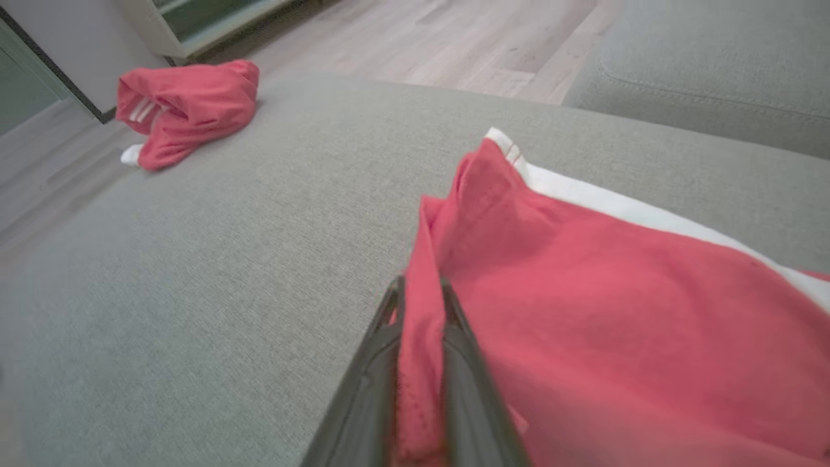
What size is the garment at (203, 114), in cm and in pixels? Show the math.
True size ≈ 16.0 cm
Edge pixels: (123, 121), (255, 110)
Apparent size = √((255 − 123)² + (121 − 110)²) = 132 px
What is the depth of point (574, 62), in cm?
100.1
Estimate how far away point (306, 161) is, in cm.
28.8
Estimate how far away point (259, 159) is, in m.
0.309
